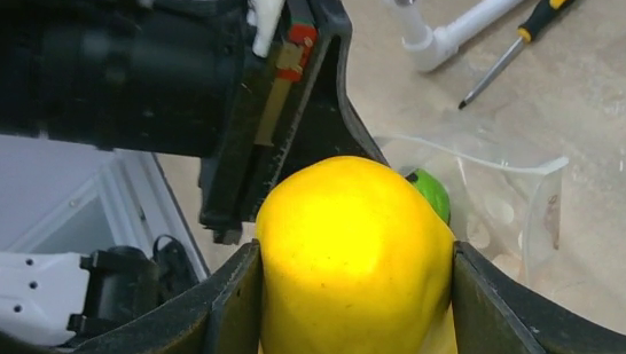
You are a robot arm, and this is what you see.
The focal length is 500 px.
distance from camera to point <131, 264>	44.4 cm
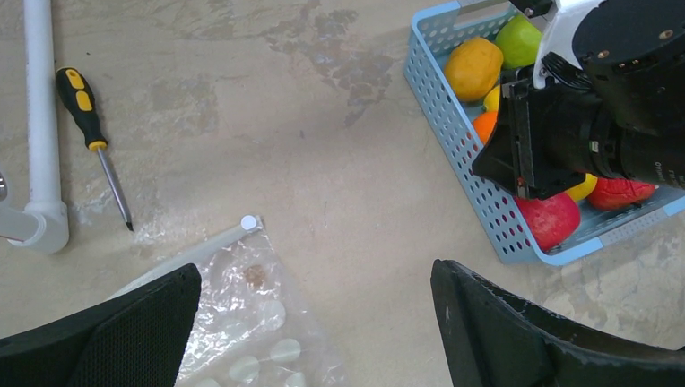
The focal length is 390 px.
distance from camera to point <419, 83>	45.5 cm
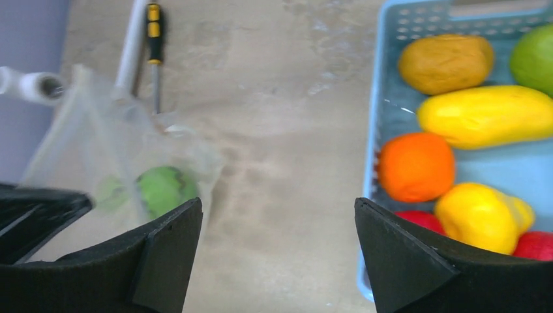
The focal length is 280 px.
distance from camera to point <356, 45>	36.9 cm
